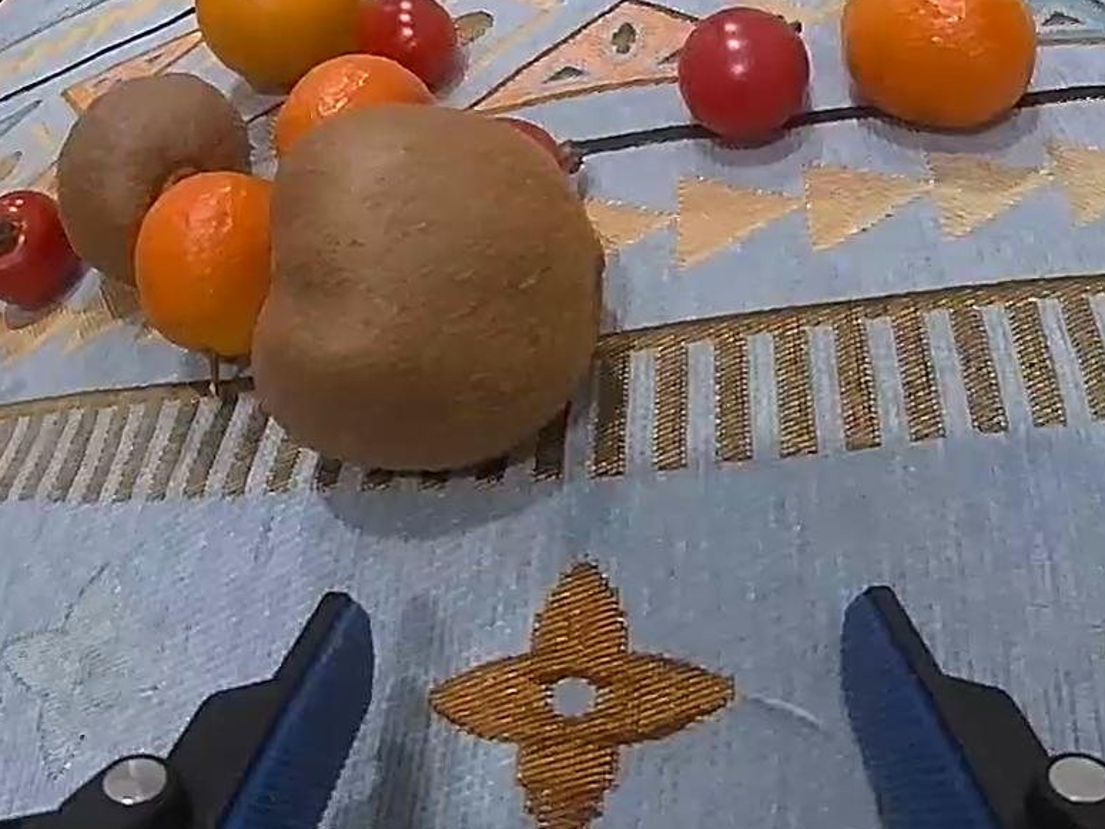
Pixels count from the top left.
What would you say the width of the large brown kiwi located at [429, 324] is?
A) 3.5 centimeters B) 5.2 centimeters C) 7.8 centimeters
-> B
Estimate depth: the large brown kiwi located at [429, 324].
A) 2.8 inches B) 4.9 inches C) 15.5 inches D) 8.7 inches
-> B
